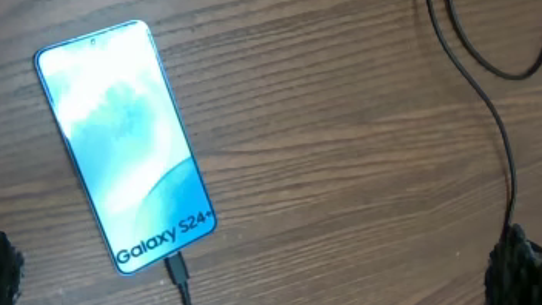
- To move the phone toward the frame edge it is already nearest, should the wrist yaw left or right?
- right
- Suppose the planner mirrors the frame horizontally. Which side, right or left, holds the phone?
- right
